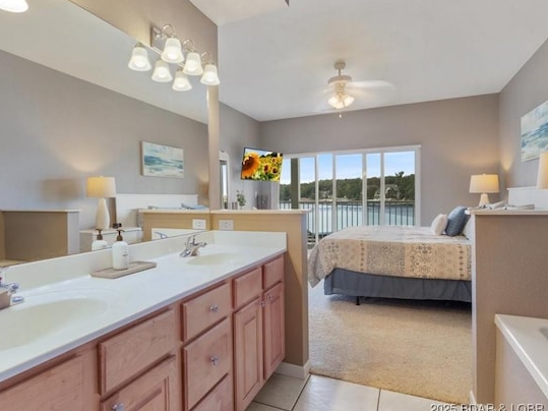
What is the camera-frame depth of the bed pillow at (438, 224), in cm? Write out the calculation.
Edge pixels: (439, 214), (439, 235)
Physical size across the view ~ 24.1 cm
Size in the image = 235 - 214 = 21 px
Focal length ~ 320 px
Depth = focal length * physical size / size in the image = 320 * 24.1 / 21 = 367.2 cm
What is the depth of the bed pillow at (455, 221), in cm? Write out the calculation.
Edge pixels: (463, 206), (449, 236)
Physical size across the view ~ 36.3 cm
Size in the image = sqrt((463 - 449)**2 + (236 - 206)**2) = 33 px
Depth = focal length * physical size / size in the image = 320 * 36.3 / 33 = 352.0 cm
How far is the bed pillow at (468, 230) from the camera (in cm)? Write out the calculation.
Edge pixels: (471, 216), (469, 241)
Physical size across the view ~ 26.1 cm
Size in the image = sqrt((471 - 469)**2 + (241 - 216)**2) = 25 px
Depth = focal length * physical size / size in the image = 320 * 26.1 / 25 = 334.1 cm
